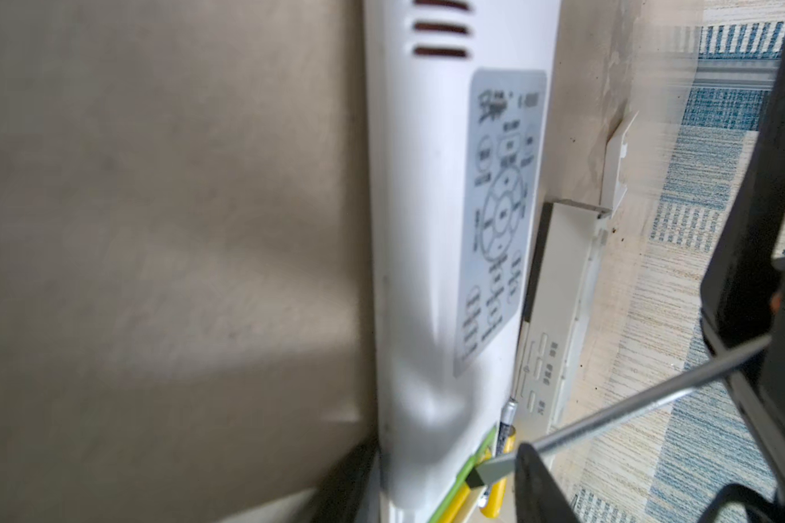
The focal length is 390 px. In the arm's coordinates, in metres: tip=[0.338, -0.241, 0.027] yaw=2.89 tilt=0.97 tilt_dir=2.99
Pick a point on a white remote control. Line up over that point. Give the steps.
White remote control: at (438, 211)
Spot straight below the gripper: (429, 460)
Gap right in the picture ~ 0.003 m
Gap up in the picture ~ 0.061 m
Picture right, in the arm's axes = (cos(yaw), sin(yaw)) = (cos(2.89), sin(2.89)) = (-0.969, 0.249)
Picture up, in the arm's axes = (-sin(yaw), cos(yaw)) = (-0.249, -0.969)
Move = gap right * picture right + gap up * picture up = 0.003 * (-0.969, 0.249) + 0.061 * (-0.249, -0.969) = (-0.018, -0.058) m
Goal = tip + move = (0.338, -0.241) + (-0.018, -0.058) = (0.320, -0.299) m
Distance to move = sqrt((-0.018)**2 + (-0.058)**2) = 0.061 m
Lined up already (within 0.02 m)? 0.061 >= 0.02, so no
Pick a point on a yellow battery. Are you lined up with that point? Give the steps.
Yellow battery: at (454, 507)
Spot straight below the gripper: (429, 460)
Gap right in the picture ~ 0.015 m
Gap up in the picture ~ -0.034 m
Picture right, in the arm's axes = (cos(yaw), sin(yaw)) = (cos(2.89), sin(2.89)) = (-0.969, 0.249)
Picture up, in the arm's axes = (-sin(yaw), cos(yaw)) = (-0.249, -0.969)
Move = gap right * picture right + gap up * picture up = 0.015 * (-0.969, 0.249) + (-0.034) * (-0.249, -0.969) = (-0.006, 0.037) m
Goal = tip + move = (0.338, -0.241) + (-0.006, 0.037) = (0.332, -0.204) m
Distance to move = sqrt((-0.006)**2 + 0.037**2) = 0.037 m
Lined up (within 0.02 m)? 0.037 >= 0.02, so no
